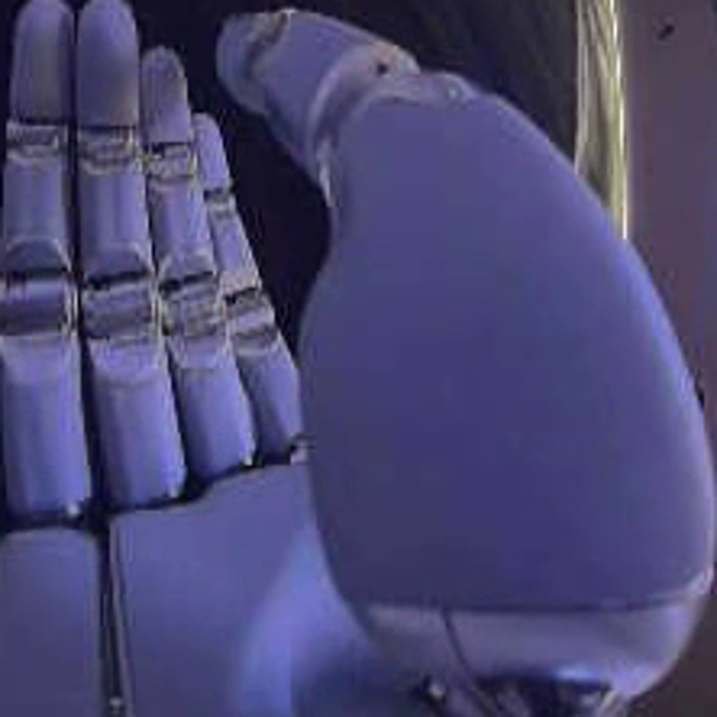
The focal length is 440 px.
What depth does the camera see point [708, 69] at? Roughly is fine. Reply in plain English.
The estimated depth of point [708, 69] from the camera is 1.5 metres.

does point [628, 85] sit further than 4 metres away from the lens
(Y/N)
N

Could you figure out which of point [689, 185] and point [605, 33] is farther away? Reply in plain English.
Of point [689, 185] and point [605, 33], the one farther from the camera is point [605, 33].

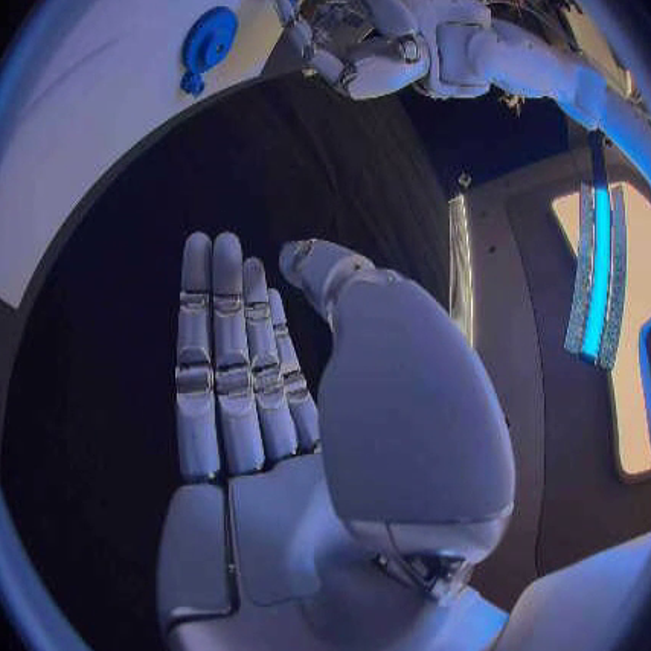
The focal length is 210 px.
What depth does the camera see point [465, 218] at? Roughly is fine. Reply in plain English.
The estimated depth of point [465, 218] from the camera is 2.2 metres.

does point [458, 185] sit further than 1.2 metres away from the lens
(Y/N)
Y

Could you figure out which of point [493, 270] and point [474, 202] is farther away? Reply in plain English.
Of point [493, 270] and point [474, 202], the one farther from the camera is point [474, 202].

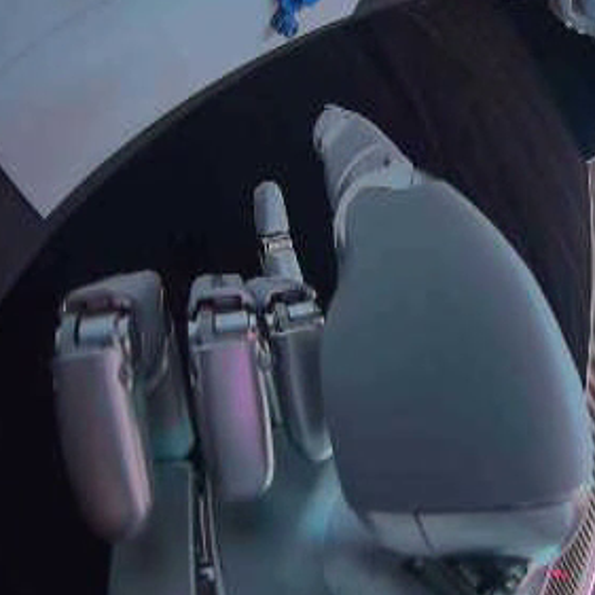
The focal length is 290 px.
What depth does the camera see point [149, 102] at? Roughly is fine. Reply in plain English.
The estimated depth of point [149, 102] from the camera is 0.2 metres.

does point [257, 22] sit further than 0.08 metres away from the lens
(Y/N)
Y

Could you figure out which of point [587, 153] and point [149, 66] is farther away? Reply in plain English.
Of point [587, 153] and point [149, 66], the one farther from the camera is point [587, 153].

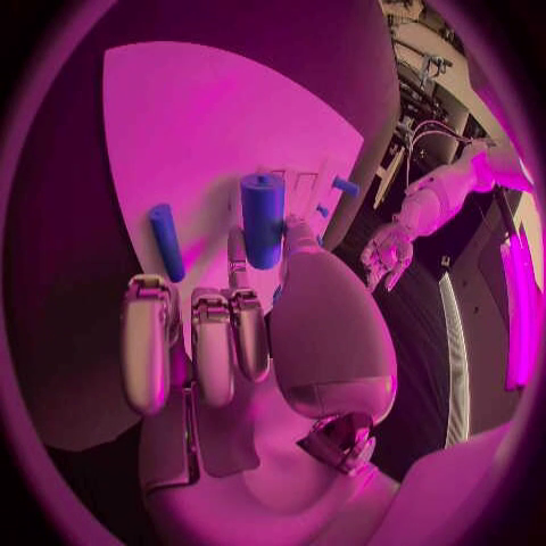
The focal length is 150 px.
What depth does the camera see point [150, 264] at? Roughly is fine. Reply in plain English.
The estimated depth of point [150, 264] from the camera is 0.1 metres.

does point [397, 327] sit further than 2 metres away from the lens
(Y/N)
N

Could you figure out which of point [230, 211] and point [201, 114] is farther away? Reply in plain English.
Of point [230, 211] and point [201, 114], the one farther from the camera is point [230, 211].

